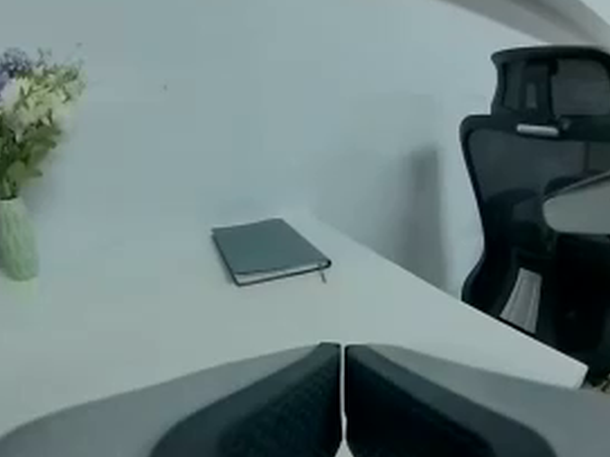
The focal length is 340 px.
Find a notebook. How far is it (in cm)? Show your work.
Position in the image: (268, 255)
Endpoints: (221, 256), (310, 245)
Size in pixels = √((310 − 221)² + (256 − 245)²) = 90 px
Actual size ≈ 15.0 cm
Distance = focal length × actual size ÷ size in pixels = 340 × 15.0 ÷ 90 = 56.7 cm
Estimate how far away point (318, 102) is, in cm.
73.4
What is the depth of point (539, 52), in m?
0.615
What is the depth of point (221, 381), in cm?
8.1
